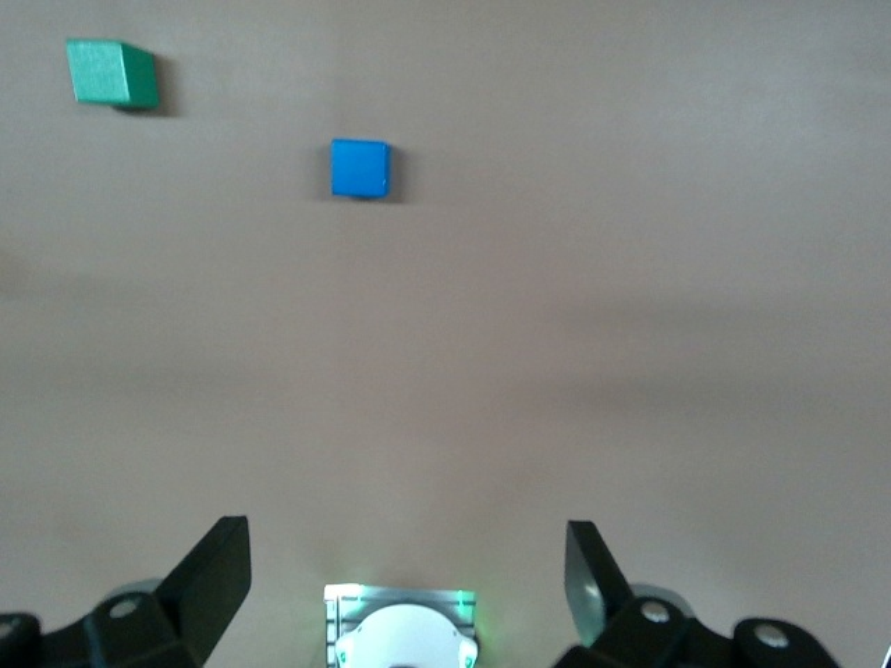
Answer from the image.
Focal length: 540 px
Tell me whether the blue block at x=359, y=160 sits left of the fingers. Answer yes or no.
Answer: yes
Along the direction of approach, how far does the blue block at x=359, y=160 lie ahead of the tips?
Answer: 34.4 cm
